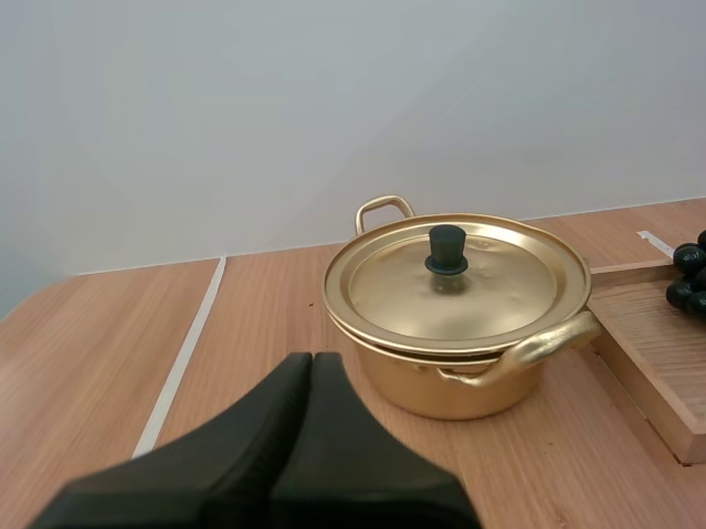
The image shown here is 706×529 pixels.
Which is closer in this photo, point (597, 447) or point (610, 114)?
point (597, 447)

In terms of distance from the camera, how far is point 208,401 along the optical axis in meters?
0.31

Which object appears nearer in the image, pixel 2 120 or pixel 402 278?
pixel 402 278

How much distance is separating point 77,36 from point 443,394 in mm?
435

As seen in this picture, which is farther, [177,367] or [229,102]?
[229,102]

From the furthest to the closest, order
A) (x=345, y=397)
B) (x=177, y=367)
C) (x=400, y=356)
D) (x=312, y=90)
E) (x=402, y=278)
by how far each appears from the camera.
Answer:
(x=312, y=90) → (x=177, y=367) → (x=402, y=278) → (x=400, y=356) → (x=345, y=397)

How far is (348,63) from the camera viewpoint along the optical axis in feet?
1.33

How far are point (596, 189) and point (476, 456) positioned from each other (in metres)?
0.36

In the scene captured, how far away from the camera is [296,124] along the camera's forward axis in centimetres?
43.3

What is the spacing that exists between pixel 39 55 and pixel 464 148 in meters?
0.42

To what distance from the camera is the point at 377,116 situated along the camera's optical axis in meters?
0.43

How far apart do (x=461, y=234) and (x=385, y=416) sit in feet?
0.42

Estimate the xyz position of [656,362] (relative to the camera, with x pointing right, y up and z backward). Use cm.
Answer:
(20.0, -6.5, -28.1)

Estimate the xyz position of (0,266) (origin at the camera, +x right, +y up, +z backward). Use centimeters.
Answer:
(-41.3, -0.3, -50.5)

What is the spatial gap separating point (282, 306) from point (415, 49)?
0.27m

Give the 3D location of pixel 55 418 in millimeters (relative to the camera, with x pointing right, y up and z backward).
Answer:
(-219, -113, -318)

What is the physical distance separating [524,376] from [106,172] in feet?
1.45

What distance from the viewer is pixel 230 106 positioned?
422 mm

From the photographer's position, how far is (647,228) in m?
0.45

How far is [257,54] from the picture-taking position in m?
0.40

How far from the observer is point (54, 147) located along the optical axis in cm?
43.6

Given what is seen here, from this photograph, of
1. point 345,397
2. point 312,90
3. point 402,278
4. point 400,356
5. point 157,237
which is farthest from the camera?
point 157,237

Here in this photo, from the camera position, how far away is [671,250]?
40.4 cm
